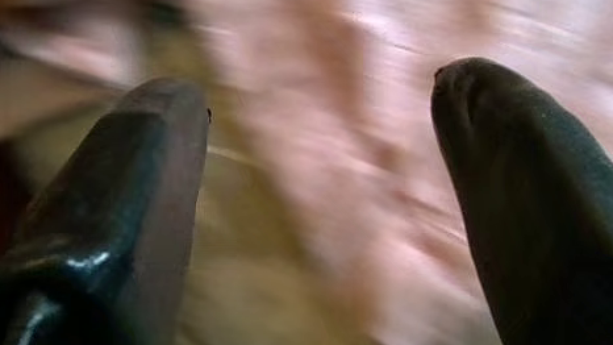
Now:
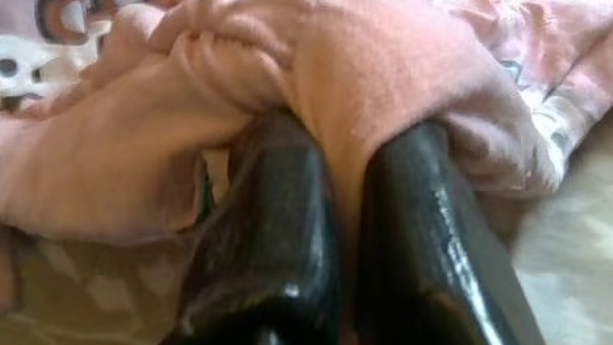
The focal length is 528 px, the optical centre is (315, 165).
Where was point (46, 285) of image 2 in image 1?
hidden
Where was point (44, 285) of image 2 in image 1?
hidden
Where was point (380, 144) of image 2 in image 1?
moved
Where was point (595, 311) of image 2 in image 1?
out of view
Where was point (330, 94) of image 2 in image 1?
moved
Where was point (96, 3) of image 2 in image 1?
out of view
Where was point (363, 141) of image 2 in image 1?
moved
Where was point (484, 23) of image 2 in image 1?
out of view
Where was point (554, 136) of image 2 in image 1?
out of view
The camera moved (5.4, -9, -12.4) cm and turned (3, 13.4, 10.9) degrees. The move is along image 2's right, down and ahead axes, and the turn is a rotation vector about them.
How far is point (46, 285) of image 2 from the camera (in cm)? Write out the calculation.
In image 1: hidden, so can't triangulate
Estimated depth: about 37.5 cm
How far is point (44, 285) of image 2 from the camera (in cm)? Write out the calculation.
In image 1: hidden, so can't triangulate
Estimated depth: about 37.5 cm
